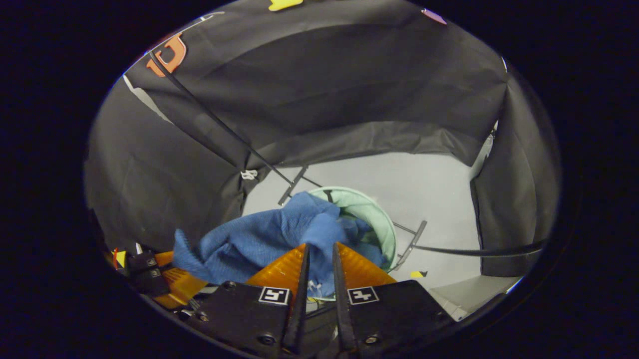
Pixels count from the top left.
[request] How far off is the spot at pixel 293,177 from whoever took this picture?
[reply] 1048 millimeters
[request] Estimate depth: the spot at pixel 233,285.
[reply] 63 millimeters
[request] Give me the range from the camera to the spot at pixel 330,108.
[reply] 703 millimeters
